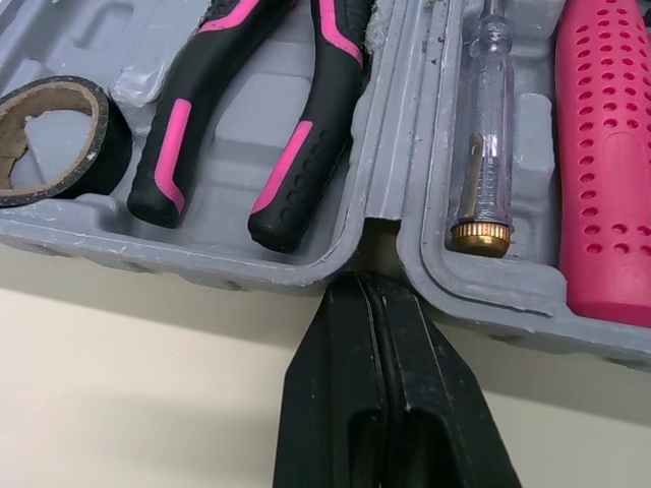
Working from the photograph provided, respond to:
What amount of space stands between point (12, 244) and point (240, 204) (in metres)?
0.057

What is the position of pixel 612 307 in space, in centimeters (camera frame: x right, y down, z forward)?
(5.6, 1.3, 7.9)

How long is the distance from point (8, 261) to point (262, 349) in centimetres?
7.3

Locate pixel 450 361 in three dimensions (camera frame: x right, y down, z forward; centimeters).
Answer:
(2.0, 1.9, 6.5)

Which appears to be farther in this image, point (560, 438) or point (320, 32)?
point (320, 32)

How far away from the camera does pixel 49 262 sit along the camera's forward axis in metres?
0.103

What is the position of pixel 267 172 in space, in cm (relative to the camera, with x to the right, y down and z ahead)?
(-1.7, -1.9, 10.8)

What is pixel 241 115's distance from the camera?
0.367 feet

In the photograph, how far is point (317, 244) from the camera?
96mm

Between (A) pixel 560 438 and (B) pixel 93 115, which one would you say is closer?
(A) pixel 560 438

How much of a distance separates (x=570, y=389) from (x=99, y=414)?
0.105 m

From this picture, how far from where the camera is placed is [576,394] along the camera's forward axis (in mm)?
86

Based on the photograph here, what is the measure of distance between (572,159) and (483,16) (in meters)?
0.052

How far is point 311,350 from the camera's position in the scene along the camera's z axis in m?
0.071

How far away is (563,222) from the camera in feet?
0.310

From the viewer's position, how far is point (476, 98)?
105mm

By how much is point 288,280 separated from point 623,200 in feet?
0.245

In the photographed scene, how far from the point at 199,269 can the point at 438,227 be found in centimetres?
5.1

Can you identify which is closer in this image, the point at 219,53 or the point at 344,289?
the point at 344,289

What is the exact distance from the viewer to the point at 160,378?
0.305ft

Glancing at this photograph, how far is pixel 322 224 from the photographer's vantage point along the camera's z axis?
0.097 meters
